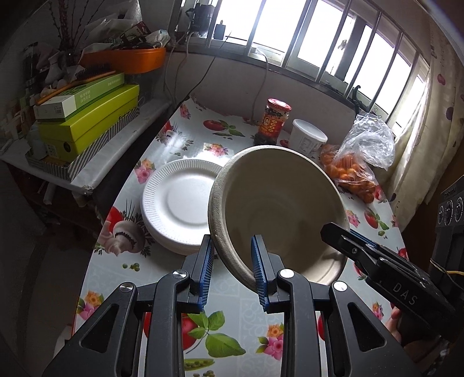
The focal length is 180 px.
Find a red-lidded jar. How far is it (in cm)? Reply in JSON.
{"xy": [277, 110], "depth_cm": 39.9}
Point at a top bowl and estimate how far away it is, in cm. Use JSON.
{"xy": [269, 191], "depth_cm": 17.6}
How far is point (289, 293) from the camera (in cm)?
6.8
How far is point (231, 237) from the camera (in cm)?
14.9
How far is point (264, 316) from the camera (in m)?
0.200
